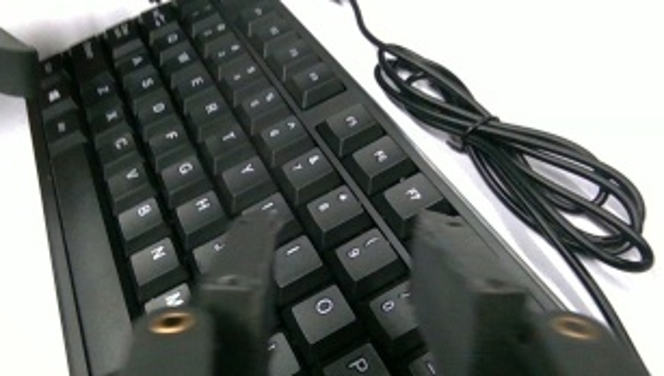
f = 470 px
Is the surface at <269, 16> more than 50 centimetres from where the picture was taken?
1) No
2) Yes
1
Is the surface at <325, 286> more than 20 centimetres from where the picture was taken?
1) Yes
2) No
2
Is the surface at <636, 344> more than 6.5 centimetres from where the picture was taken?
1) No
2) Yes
2
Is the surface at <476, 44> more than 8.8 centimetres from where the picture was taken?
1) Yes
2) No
1
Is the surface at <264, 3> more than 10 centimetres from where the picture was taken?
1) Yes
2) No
1
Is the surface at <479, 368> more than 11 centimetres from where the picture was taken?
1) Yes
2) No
2
